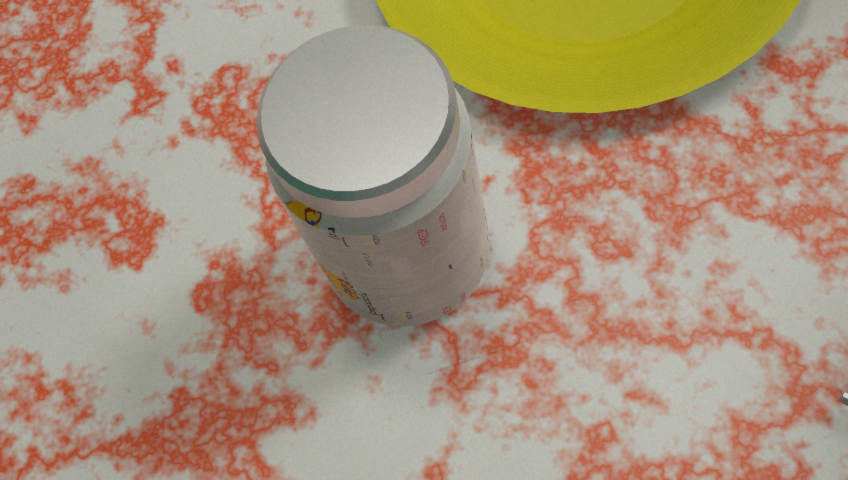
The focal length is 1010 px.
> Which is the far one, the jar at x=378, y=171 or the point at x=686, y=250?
the point at x=686, y=250
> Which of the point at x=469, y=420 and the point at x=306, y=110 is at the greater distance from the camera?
the point at x=469, y=420
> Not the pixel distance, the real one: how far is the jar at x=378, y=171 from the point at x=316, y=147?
about 0.020 meters
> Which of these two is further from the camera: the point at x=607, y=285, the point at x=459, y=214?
the point at x=607, y=285
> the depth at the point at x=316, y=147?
about 0.281 meters
